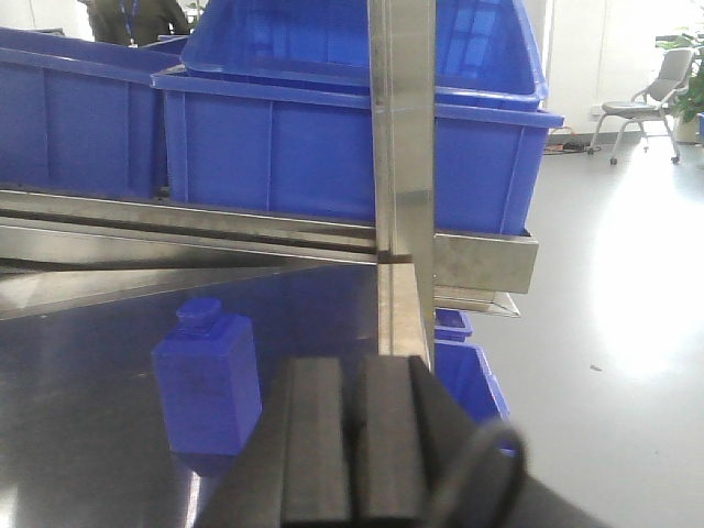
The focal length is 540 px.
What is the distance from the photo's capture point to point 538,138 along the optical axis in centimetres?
62.6

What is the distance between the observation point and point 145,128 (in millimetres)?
697

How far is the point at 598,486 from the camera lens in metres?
1.302

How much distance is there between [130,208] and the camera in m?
0.643

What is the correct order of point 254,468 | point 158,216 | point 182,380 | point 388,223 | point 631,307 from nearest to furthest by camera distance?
1. point 254,468
2. point 182,380
3. point 388,223
4. point 158,216
5. point 631,307

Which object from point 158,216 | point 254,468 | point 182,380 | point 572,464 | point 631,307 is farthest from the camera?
point 631,307

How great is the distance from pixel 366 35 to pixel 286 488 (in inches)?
34.58

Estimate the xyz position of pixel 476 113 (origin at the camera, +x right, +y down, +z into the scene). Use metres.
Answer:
(0.137, -0.144, 0.601)

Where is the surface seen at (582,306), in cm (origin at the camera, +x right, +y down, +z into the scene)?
(90.7, 24.5, 216.3)

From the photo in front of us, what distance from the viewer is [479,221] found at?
0.665 m

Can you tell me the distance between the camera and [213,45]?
69.9cm

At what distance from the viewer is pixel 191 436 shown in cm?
32.6

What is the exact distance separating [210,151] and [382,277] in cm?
26.4

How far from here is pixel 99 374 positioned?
1.330 feet

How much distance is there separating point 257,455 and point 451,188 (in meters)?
0.588

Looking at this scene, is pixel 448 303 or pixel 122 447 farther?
pixel 448 303

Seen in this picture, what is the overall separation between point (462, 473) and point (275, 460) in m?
0.028

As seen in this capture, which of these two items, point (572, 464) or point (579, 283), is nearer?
point (572, 464)

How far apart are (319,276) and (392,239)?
0.301ft

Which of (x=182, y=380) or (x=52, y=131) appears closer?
(x=182, y=380)

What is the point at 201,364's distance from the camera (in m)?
0.310

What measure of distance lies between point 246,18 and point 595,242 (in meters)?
2.417

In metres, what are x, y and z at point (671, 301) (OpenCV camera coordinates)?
(1.249, 0.226, 2.155)
